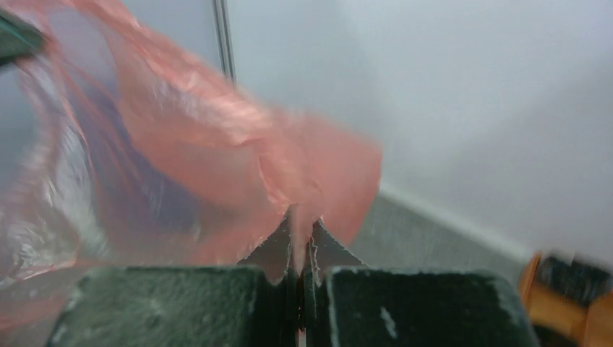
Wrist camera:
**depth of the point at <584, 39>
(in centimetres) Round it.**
About 45 centimetres.

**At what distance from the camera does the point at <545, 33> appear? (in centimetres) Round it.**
About 48 centimetres.

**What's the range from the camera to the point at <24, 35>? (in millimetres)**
About 214 millimetres.

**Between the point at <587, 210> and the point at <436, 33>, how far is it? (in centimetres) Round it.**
About 41 centimetres.

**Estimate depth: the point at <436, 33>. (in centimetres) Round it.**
About 57 centimetres.

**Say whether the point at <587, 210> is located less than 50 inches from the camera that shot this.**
Yes.

